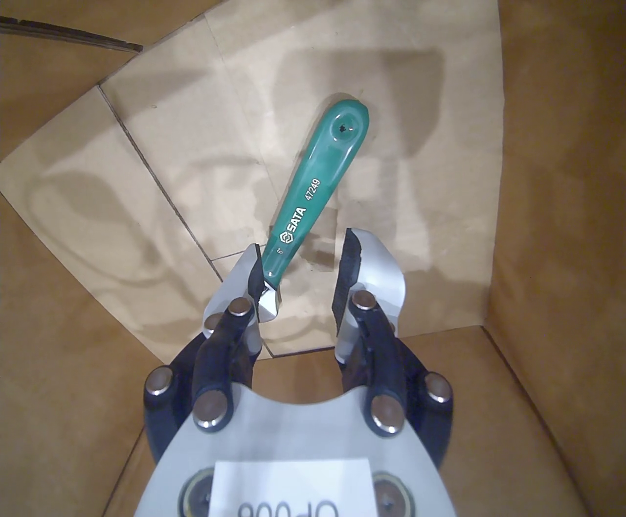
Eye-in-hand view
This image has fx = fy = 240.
[INFO] the spot at <273, 353> depth (from camera) (centimetres): 20.7
[INFO] viewer distance to the green-handled wrench at <314, 182> (centimetres): 10.7
[INFO] closer: the spot at <403, 41> or the spot at <135, 341>: spot at <403, 41>
